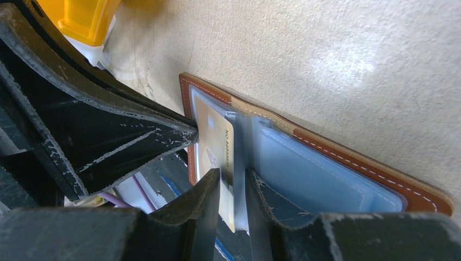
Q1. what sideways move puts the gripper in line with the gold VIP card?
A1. 1.1 centimetres left

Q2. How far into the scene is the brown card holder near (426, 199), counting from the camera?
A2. 7.6 centimetres

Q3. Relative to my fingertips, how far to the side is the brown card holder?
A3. 6.4 centimetres right

